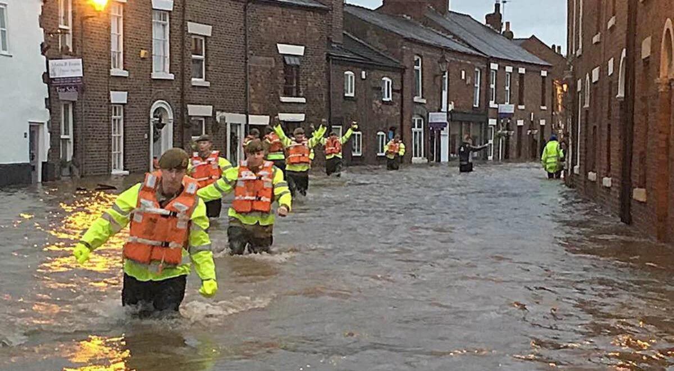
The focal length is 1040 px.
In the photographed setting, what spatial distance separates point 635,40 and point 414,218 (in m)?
5.45

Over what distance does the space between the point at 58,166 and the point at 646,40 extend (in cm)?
1858

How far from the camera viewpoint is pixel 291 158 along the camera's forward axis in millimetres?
23562

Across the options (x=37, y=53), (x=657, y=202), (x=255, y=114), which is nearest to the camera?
(x=657, y=202)

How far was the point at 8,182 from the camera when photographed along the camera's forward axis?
1093 inches

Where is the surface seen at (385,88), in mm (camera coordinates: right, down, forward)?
(2345, -4676, 50188)

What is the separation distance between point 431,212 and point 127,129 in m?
14.3

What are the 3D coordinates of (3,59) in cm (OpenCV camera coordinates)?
(-879, -332, 2742)

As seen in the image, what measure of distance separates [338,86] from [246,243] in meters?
32.0

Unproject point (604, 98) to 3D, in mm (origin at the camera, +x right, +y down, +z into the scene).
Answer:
(5654, -1849, 22016)

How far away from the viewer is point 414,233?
57.6ft

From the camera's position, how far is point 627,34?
60.3ft

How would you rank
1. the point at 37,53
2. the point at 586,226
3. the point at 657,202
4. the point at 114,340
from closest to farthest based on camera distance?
the point at 114,340 → the point at 657,202 → the point at 586,226 → the point at 37,53

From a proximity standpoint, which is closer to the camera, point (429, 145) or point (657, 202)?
point (657, 202)

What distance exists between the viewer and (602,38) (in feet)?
74.1

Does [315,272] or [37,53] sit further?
[37,53]

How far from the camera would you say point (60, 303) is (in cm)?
1032

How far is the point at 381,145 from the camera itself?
165 feet

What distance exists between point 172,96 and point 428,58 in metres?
22.2

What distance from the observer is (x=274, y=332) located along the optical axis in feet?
29.5

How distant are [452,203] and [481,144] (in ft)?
122

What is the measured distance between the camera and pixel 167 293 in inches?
343
